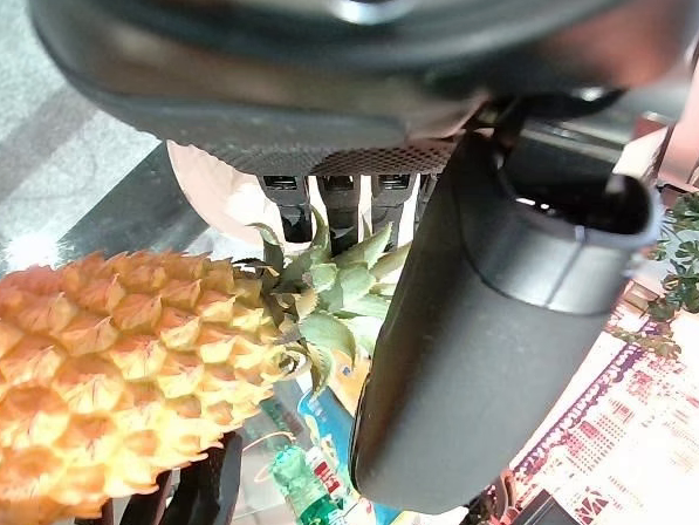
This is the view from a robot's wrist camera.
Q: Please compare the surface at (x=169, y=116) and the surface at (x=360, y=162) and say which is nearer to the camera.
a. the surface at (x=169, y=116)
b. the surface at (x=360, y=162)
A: a
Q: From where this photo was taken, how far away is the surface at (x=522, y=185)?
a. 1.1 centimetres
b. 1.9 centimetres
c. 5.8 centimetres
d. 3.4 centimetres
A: c
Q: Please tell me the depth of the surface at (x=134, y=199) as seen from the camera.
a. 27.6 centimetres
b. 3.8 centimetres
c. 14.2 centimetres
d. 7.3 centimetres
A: a
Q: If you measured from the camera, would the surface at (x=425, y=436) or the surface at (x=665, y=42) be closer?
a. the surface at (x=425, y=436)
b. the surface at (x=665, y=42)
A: b
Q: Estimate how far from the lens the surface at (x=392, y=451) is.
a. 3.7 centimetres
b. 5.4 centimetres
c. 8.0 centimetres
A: c
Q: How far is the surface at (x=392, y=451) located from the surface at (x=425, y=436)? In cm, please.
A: 1.2 centimetres
